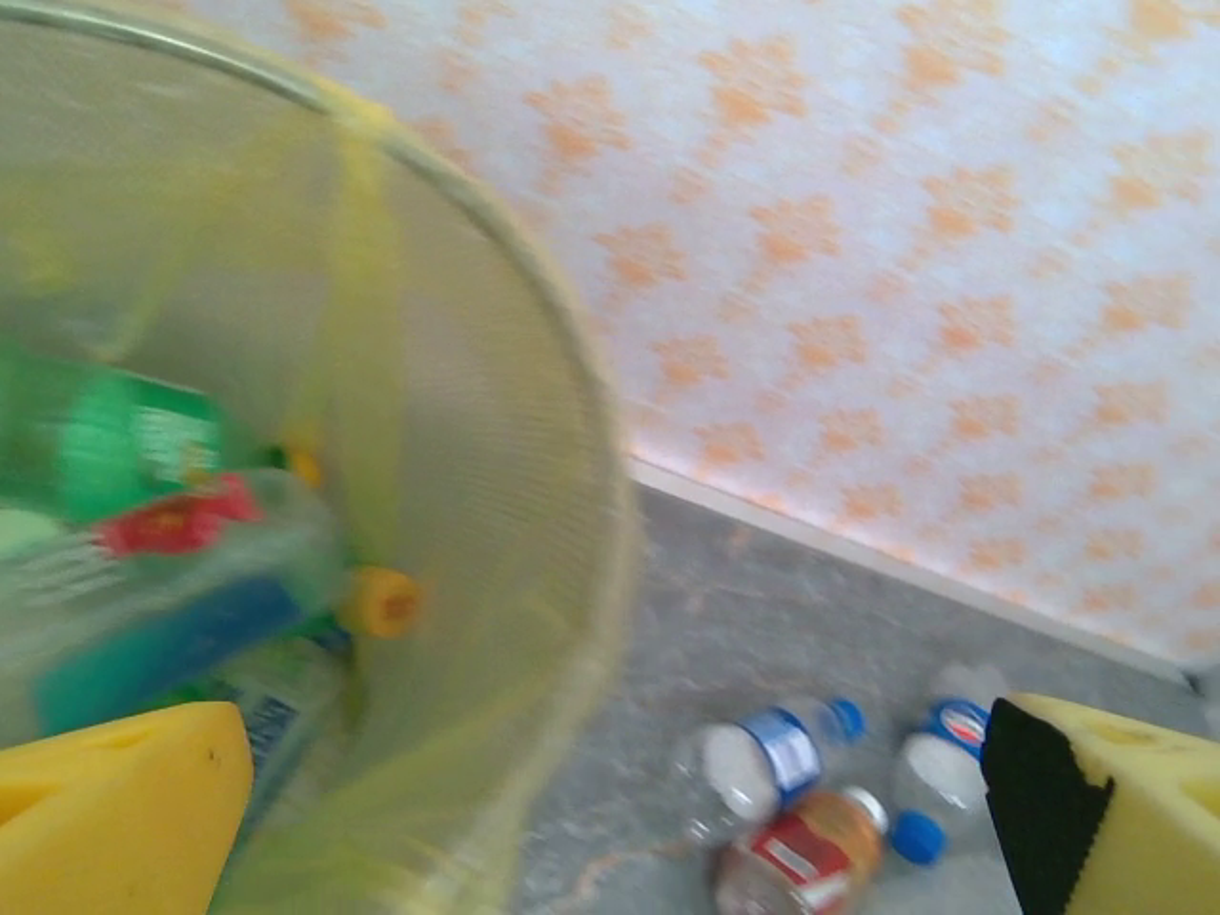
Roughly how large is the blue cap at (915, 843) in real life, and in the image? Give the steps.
Real span ≈ 3.1 cm
Opposite edges: (907, 860), (929, 817)
Span in the image = sqrt((929 - 907)^2 + (860 - 817)^2) = 48 px
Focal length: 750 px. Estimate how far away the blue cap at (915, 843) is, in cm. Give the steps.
Depth = focal length * real span / span in the image = 750 * 3.1 / 48 = 48.4 cm
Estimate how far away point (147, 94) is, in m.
0.229
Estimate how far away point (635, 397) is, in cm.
57.3
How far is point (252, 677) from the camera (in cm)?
34.3
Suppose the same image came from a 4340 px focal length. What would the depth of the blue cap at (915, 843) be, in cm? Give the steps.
Depth = focal length * real span / span in the image = 4340 * 3.1 / 48 = 280.3 cm
